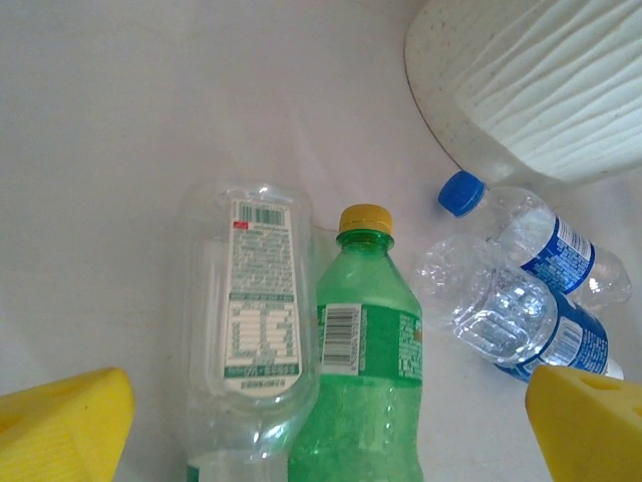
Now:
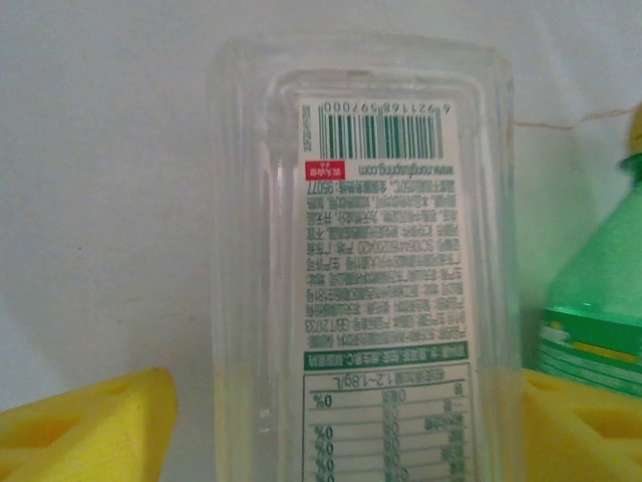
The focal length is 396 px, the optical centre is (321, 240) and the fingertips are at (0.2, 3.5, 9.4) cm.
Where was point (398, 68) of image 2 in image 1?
[268, 194]
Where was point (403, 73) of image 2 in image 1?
[270, 196]
